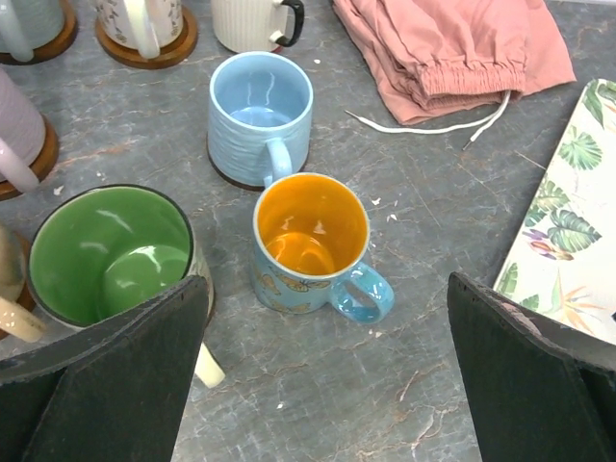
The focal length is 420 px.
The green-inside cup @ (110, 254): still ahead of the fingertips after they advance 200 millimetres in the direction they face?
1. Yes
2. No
2

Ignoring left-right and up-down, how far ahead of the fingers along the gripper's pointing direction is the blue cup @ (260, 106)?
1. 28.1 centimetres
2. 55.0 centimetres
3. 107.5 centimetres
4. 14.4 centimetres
1

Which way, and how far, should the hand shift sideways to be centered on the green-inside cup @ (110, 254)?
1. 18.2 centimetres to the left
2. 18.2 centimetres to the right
1

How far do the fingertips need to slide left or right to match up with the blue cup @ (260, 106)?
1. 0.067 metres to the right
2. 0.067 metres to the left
2

